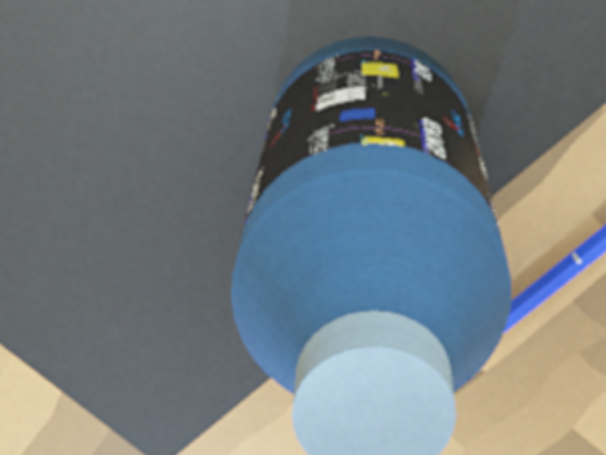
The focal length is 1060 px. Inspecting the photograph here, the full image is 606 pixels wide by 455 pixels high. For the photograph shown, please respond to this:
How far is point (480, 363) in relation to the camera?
23.0cm

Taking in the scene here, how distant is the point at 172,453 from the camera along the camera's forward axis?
1.240ft

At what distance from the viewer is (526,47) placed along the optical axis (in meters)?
0.31

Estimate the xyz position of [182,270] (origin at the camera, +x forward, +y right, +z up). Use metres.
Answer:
(0.347, -0.038, -0.014)

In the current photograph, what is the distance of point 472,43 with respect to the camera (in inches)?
12.26

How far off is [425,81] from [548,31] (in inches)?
1.92

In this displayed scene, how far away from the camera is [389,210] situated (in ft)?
0.70

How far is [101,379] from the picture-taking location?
0.37m

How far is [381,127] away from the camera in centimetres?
24.1

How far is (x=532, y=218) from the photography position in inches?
13.13

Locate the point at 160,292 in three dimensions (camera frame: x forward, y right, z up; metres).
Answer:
(0.351, -0.046, -0.022)
